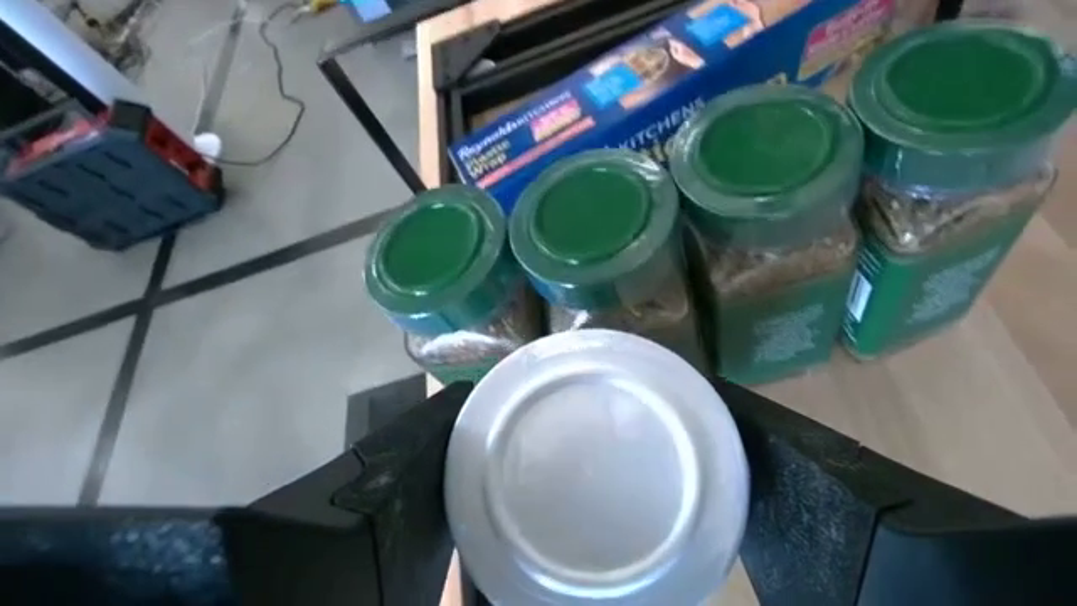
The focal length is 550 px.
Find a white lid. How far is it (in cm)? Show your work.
Position in the image: (596, 465)
Edge pixels: (446, 469), (746, 466)
Apparent size = √((746 - 446)² + (469 - 466)²) = 300 px
True size ≈ 4.3 cm
Distance from the camera = focal length × true size / apparent size = 550 × 4.3 / 300 = 7.9 cm
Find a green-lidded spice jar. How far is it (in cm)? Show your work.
Position in the image: (446, 283)
Edge pixels: (394, 322), (507, 248)
Apparent size = √((507 - 394)² + (322 - 248)²) = 135 px
True size ≈ 3.8 cm
Distance from the camera = focal length × true size / apparent size = 550 × 3.8 / 135 = 15.5 cm
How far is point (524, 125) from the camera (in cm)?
31.4
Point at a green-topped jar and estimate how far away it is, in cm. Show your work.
Position in the image: (596, 241)
Edge pixels: (530, 278), (683, 252)
Apparent size = √((683 - 530)² + (278 - 252)²) = 155 px
True size ≈ 3.9 cm
Distance from the camera = focal length × true size / apparent size = 550 × 3.9 / 155 = 13.8 cm
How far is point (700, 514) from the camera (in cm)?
7.4
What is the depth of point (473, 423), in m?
0.08
